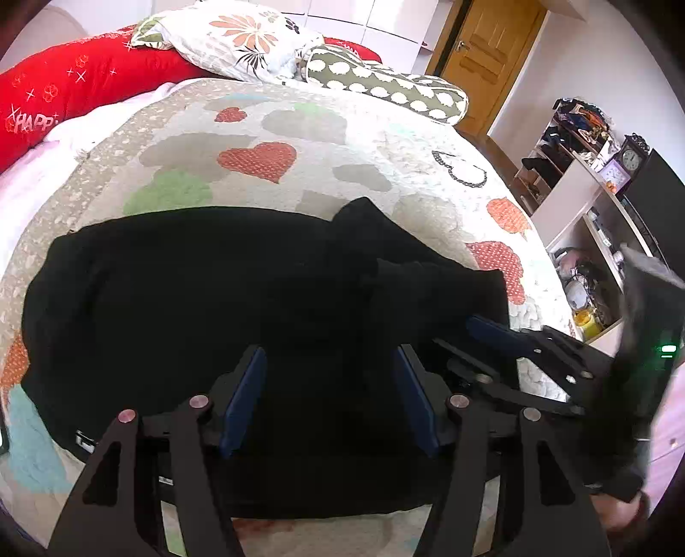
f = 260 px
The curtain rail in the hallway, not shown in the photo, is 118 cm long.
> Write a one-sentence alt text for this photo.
Black gripper jaws reach toward a piece of black clothing spread out on a bed, with pillows and a wooden door behind.
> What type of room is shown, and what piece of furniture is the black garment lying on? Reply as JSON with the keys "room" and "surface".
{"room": "bedroom", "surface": "bed"}
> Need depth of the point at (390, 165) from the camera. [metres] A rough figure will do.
Looks like 0.32 metres.
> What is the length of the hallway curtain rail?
118 cm
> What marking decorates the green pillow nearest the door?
It is covered with rows of white spots.
